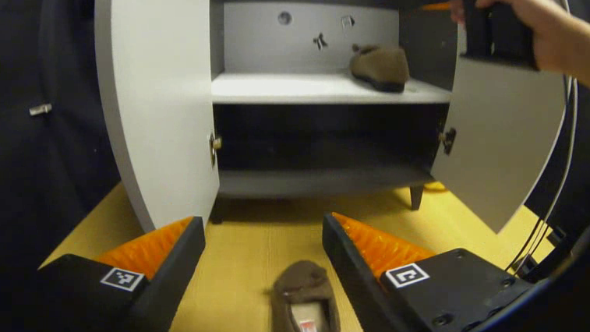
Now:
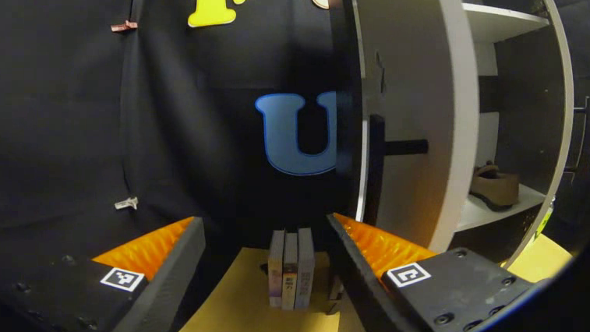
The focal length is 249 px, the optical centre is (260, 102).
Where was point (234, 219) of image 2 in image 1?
hidden
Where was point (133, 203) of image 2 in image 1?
[46, 109]
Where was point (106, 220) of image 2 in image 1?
[22, 125]
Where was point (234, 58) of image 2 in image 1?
out of view
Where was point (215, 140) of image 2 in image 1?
hidden
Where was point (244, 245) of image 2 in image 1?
hidden
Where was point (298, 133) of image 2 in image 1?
hidden
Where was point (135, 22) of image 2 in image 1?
out of view
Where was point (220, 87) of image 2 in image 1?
out of view
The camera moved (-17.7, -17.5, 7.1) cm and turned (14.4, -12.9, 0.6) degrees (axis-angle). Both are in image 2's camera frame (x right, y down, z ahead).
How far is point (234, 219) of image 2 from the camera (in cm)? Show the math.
In image 1: hidden, so can't triangulate
Depth ≈ 86.8 cm
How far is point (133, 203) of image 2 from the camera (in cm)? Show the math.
In image 1: (46, 109)
Lens distortion: too large to triangulate
Depth ≈ 75.0 cm
